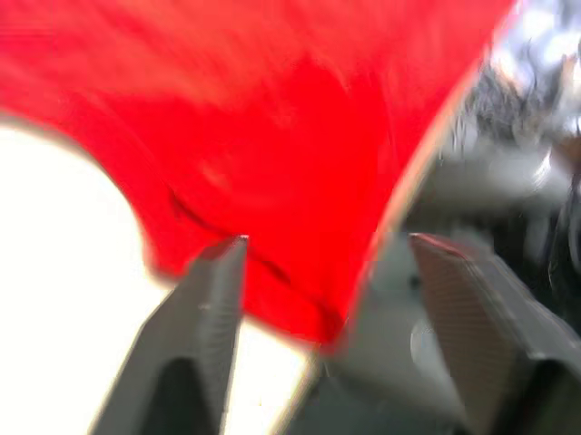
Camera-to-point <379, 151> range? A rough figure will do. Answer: 21 centimeters.
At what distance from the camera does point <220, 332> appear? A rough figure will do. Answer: 7 centimeters.
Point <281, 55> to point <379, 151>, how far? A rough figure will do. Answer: 9 centimeters.
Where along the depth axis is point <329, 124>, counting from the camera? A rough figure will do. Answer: 21 centimeters.
